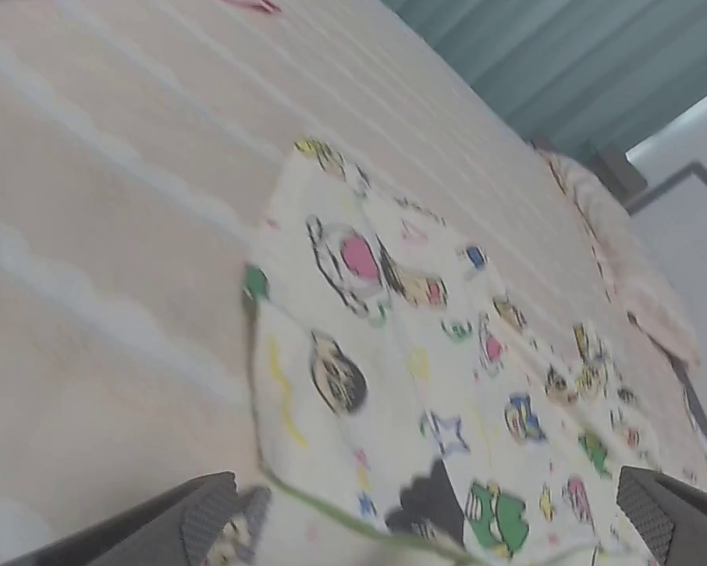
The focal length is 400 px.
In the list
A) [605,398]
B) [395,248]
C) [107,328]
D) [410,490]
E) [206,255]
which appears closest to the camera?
[107,328]

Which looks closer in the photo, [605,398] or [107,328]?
[107,328]

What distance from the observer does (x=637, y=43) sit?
3.700 ft

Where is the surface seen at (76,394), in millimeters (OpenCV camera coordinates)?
(-90, 35, 116)

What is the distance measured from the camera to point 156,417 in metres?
0.129

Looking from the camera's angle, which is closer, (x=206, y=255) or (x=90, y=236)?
(x=90, y=236)

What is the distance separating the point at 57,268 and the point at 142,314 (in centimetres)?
3.6

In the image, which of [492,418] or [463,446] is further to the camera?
[492,418]

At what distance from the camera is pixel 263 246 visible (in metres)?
0.200

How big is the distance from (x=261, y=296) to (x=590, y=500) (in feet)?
0.922

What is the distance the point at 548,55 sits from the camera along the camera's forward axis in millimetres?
1234

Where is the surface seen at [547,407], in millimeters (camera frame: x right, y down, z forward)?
(147, 98, 279)

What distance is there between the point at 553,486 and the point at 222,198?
27.4 cm

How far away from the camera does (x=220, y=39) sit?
29.4cm

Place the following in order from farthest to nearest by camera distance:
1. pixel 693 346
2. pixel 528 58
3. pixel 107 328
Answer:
pixel 528 58 → pixel 693 346 → pixel 107 328

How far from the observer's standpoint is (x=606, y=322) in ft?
1.926

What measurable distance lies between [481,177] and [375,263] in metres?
0.392

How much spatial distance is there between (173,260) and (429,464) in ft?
0.474

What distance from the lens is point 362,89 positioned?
0.433 m

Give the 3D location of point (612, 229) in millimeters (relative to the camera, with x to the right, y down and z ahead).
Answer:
(643, -134, 869)

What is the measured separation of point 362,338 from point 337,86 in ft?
0.991

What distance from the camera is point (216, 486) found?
0.298 ft

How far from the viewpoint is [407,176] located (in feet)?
1.219
